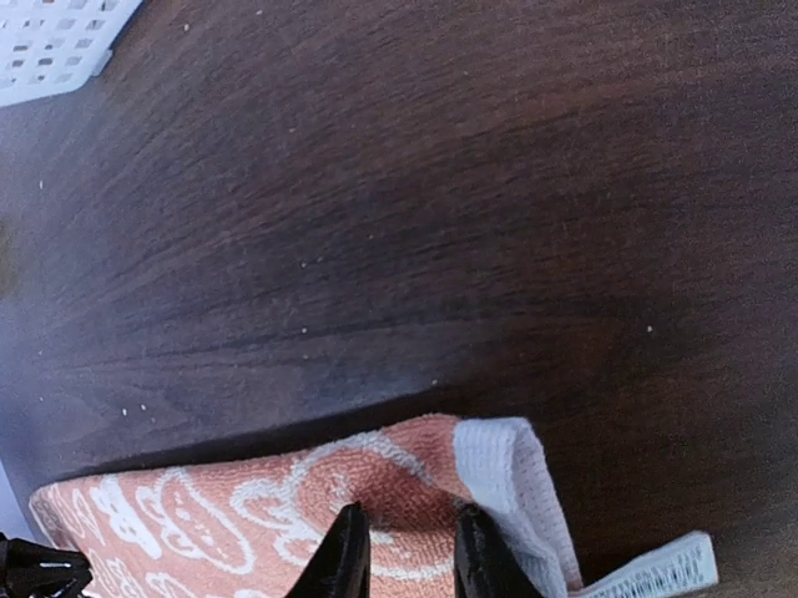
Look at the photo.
The distance from the fingertips to the cloth seen at (222, 530) is 3 in.
Measured against the claw, the white barcode label seen at (680, 567) lies right.
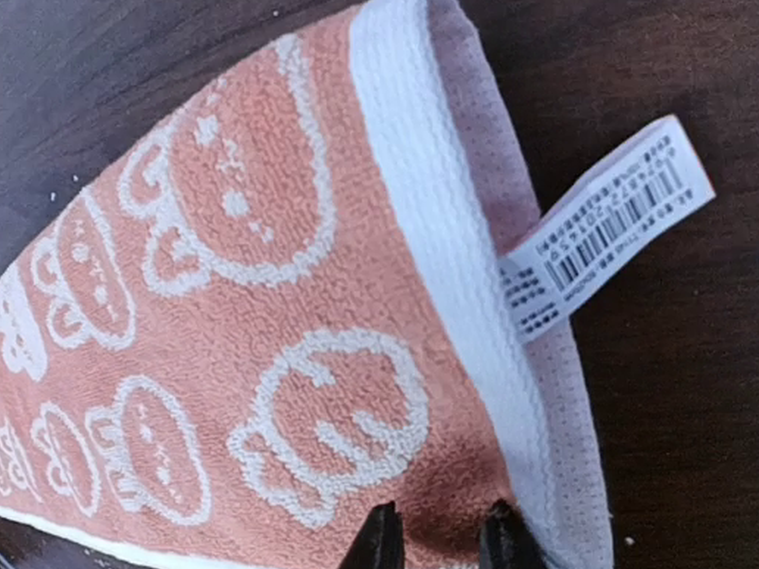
The distance from the fingertips to the cloth seen at (255, 343) is 2 in.
Measured against the claw, the white barcode label seen at (650, 184) lies right.
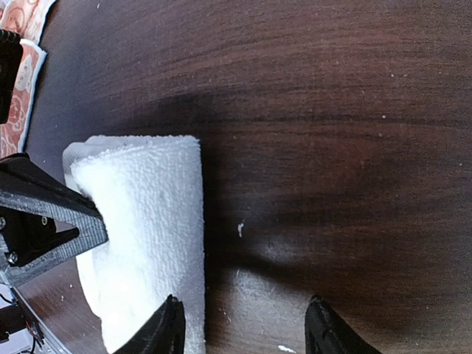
Measured against the claw, the towel seen at (141, 181) lies left.
